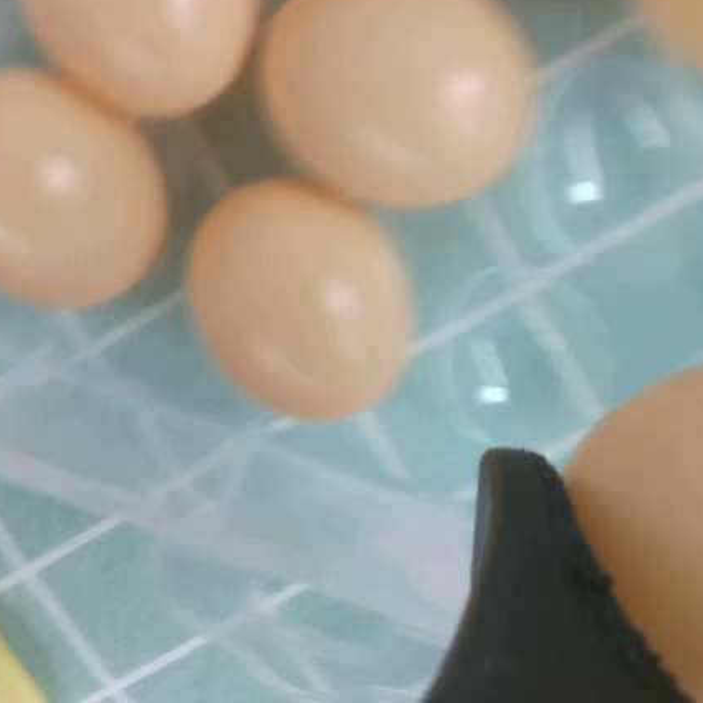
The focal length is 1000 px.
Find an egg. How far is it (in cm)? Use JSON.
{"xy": [397, 95], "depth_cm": 18.4}
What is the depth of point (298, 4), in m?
0.187
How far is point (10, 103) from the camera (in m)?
0.194
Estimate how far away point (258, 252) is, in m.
0.197
